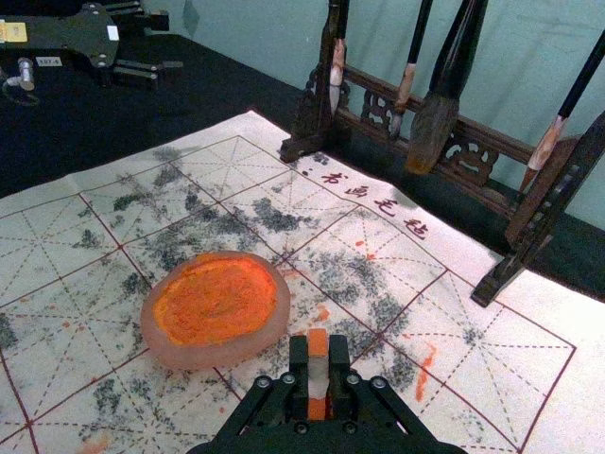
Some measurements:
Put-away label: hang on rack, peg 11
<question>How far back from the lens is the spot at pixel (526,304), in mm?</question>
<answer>288 millimetres</answer>
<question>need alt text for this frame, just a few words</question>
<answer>Robot gripper over a calligraphy mat</answer>
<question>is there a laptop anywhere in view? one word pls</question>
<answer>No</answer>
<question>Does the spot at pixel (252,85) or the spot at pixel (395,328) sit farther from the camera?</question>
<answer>The spot at pixel (252,85)</answer>
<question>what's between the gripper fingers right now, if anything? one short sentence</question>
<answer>A narrow orange and whitish piece is between the gripper fingers.</answer>
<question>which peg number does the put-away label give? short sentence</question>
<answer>The label says peg 11.</answer>
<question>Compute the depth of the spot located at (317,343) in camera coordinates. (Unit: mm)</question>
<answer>161 millimetres</answer>
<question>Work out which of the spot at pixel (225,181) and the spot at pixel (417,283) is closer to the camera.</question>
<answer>The spot at pixel (417,283)</answer>
